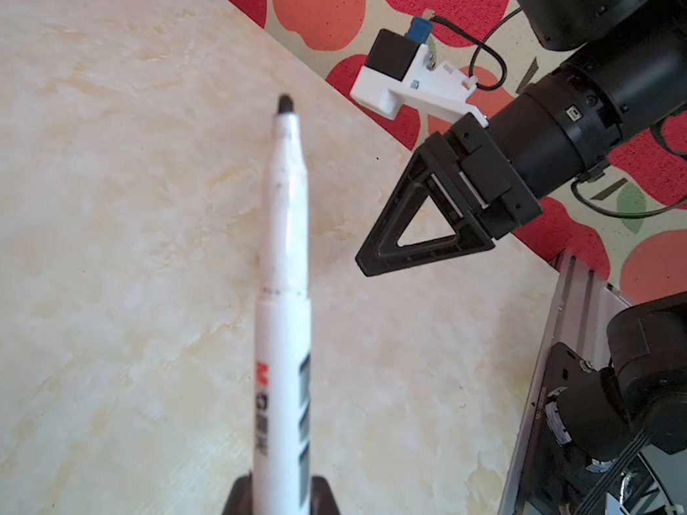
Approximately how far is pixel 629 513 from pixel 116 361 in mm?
457

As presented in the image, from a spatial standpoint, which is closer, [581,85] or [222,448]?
[581,85]

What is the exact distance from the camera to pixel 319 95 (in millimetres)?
653

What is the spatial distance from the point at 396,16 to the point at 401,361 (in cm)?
49.8

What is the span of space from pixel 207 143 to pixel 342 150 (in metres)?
0.192

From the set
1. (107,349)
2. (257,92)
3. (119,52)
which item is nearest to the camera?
(107,349)

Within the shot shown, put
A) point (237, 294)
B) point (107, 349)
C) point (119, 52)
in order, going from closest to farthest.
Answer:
point (107, 349) < point (237, 294) < point (119, 52)

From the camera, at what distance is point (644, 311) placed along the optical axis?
1.310 feet

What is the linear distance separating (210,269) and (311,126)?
0.945 feet

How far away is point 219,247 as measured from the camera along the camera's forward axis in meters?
0.390

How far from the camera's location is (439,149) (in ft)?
0.837

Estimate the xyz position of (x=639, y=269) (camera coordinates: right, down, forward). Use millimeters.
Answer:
(399, 13, 682)

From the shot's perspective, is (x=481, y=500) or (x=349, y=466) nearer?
(x=349, y=466)

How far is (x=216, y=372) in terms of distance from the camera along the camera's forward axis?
0.319 metres

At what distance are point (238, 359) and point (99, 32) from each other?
424 mm

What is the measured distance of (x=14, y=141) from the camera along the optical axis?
13.59 inches

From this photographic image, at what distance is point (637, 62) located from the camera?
254 mm

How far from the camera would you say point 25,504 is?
220 millimetres

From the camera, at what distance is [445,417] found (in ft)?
1.325

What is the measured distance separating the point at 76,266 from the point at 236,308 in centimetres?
12.7

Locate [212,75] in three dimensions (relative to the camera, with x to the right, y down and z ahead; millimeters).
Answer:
(-174, -222, 552)

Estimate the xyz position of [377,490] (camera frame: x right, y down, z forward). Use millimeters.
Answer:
(21, 156, 330)

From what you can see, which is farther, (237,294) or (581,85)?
(237,294)
